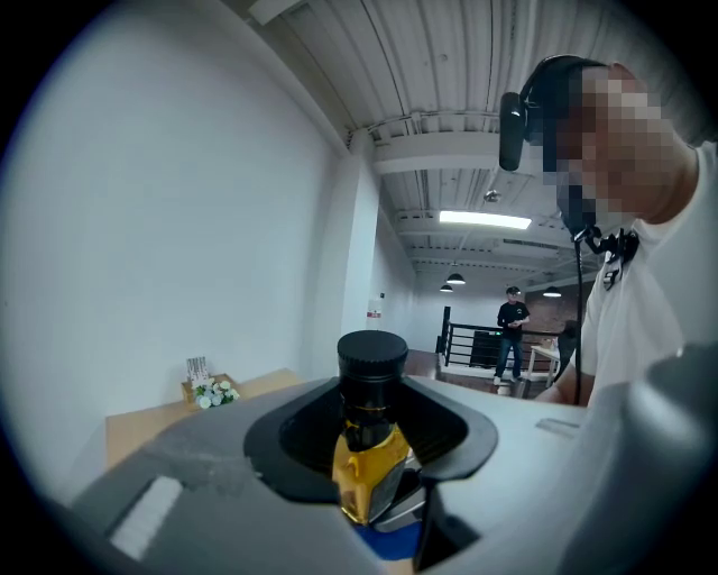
Give a pixel on a black cap, and its distance along the optical axis in m.
Answer: (370, 354), 0.09 m
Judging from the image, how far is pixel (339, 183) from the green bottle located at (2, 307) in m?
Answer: There isn't a green bottle in this view.
Give me the depth of pixel (451, 279). (Unit: m)
Answer: 4.15 m
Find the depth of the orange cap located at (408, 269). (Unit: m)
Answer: I'd need a view that shows the orange cap, and this one doesn't.
how far away is pixel (318, 157) from the camera in this shot
(Unit: m)
Answer: 1.12 m
